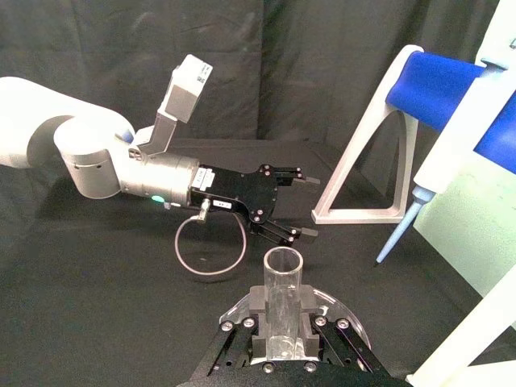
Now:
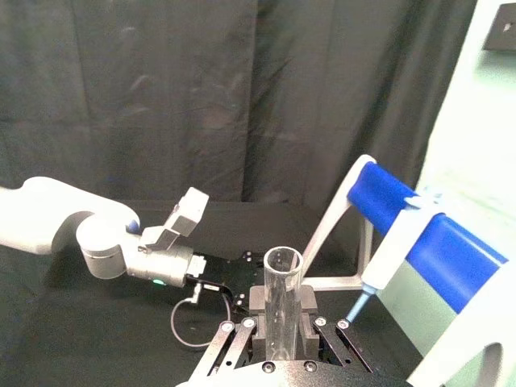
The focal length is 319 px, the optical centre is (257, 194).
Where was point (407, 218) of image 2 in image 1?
[483, 88]
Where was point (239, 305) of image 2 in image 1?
[256, 222]
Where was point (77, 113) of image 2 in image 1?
[67, 34]
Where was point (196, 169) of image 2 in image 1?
[203, 102]
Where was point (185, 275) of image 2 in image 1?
[190, 188]
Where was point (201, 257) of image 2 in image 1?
[209, 170]
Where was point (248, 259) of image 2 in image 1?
[267, 173]
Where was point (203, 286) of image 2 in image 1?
[212, 203]
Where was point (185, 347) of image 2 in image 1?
[195, 277]
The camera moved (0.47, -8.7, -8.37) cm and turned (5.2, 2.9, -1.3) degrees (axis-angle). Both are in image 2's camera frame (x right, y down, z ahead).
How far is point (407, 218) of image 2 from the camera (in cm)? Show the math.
Same point in image 1: (483, 88)
Lens distortion: small
Corrected for the turn = (483, 88) rotated by (-5.2, -2.9, 1.3) degrees = (456, 127)
Disparity in y = 127 - 218 = -91 px
Pixels from centre = 127 - 194 = -67 px
Depth = (focal length * move down - pixels from centre * move ahead) / disparity = (319 * (-8.7) - (-67) * (-8.37)) / (-91) = (-2775.3 - 560.79) / (-91) = -3336.09 / (-91) = 36.7 cm
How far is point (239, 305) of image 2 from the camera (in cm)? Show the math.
Same point in image 1: (256, 222)
Lens distortion: small
Corrected for the turn = (256, 222) rotated by (-5.2, -2.9, 1.3) degrees = (239, 251)
Disparity in y = 251 - 305 = -54 px
Pixels from centre = 251 - 194 = 57 px
Depth = (focal length * move down - pixels from centre * move ahead) / disparity = (319 * (-8.7) - 57 * (-8.37)) / (-54) = (-2775.3 - (-477.09)) / (-54) = -2298.21 / (-54) = 42.6 cm
